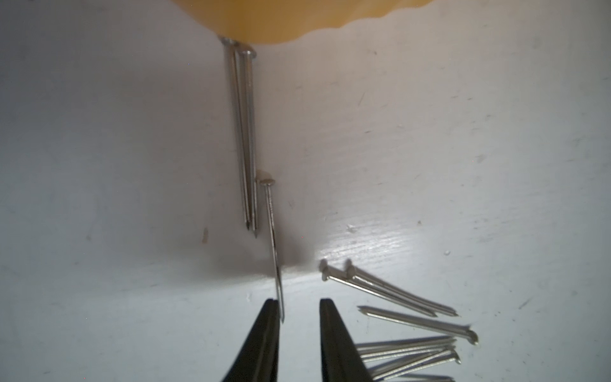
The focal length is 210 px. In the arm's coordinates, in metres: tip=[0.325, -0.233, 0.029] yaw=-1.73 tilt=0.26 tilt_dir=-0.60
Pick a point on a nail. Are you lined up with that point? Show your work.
Nail: at (450, 329)
Spot straight below the gripper: (299, 282)
Gap right in the picture ≈ 0.091 m
Gap up in the picture ≈ -0.038 m
Picture right, in the arm's axes = (cos(yaw), sin(yaw)) = (cos(-1.73), sin(-1.73)) = (-0.159, -0.987)
Picture up, in the arm's axes = (-sin(yaw), cos(yaw)) = (0.987, -0.159)
Move = gap right × picture right + gap up × picture up = 0.091 × (-0.159, -0.987) + (-0.038) × (0.987, -0.159) = (-0.052, -0.084) m
Target = tip + move = (0.325, -0.233) + (-0.052, -0.084) = (0.273, -0.317) m
Length of the move = √((-0.052)² + (-0.084)²) = 0.099 m
Lined up (within 0.02 m)? 0.099 ≥ 0.02, so no
